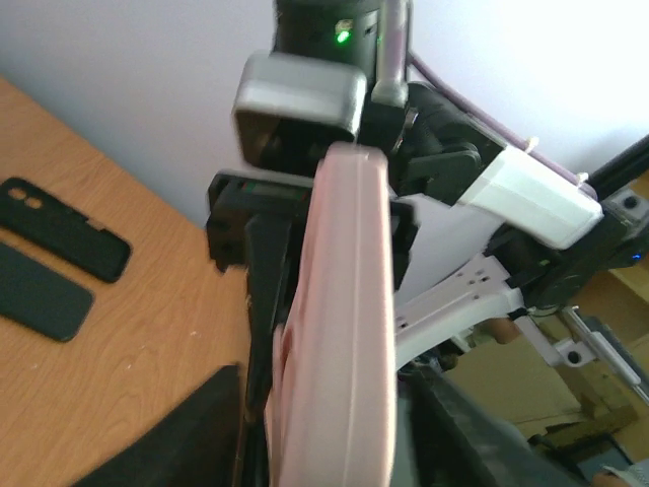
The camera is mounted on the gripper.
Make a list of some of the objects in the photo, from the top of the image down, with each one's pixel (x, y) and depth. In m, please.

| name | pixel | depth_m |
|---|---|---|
| black phone case | [26, 210] | 0.426 |
| black phone case | [38, 297] | 0.373 |

